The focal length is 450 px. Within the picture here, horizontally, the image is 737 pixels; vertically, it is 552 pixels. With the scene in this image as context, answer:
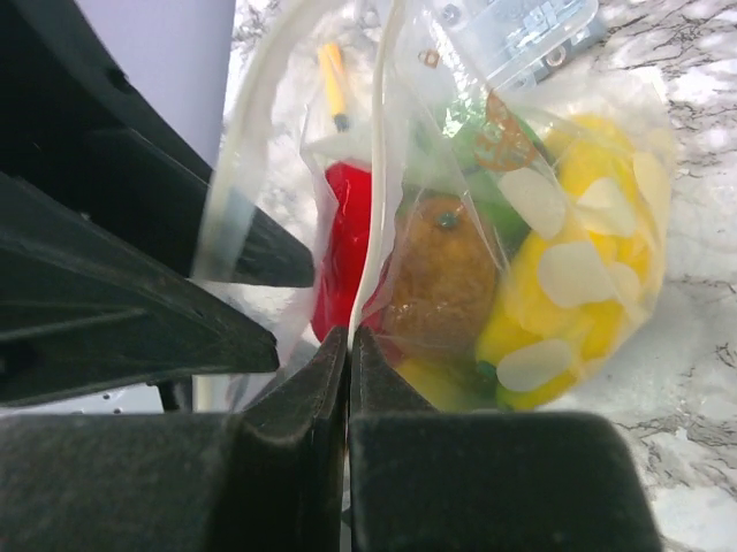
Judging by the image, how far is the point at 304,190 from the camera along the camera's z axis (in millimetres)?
502

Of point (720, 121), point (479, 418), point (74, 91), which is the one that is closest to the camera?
point (479, 418)

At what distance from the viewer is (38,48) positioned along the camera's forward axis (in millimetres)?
116

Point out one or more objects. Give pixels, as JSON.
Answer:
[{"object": "zipper strip", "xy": [374, 173]}]

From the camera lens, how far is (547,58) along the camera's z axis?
0.297 m

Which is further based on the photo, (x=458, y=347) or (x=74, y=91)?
(x=458, y=347)

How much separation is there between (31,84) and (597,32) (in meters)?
0.296

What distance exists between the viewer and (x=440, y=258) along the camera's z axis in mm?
163

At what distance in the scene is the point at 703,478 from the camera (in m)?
0.246

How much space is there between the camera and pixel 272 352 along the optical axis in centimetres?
12.1

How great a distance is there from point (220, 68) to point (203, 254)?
631 millimetres

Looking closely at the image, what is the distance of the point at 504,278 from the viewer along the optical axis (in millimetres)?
164

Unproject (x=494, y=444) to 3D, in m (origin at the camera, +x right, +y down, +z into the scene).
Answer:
(0.009, 0.012, 0.033)

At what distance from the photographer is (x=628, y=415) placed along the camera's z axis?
272 millimetres

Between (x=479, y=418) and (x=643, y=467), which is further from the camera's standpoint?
(x=643, y=467)

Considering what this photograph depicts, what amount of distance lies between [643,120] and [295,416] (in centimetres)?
28.0

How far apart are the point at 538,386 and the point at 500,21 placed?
10.82 inches

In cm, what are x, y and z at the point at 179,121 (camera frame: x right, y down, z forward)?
(-27.9, -22.8, 65.0)
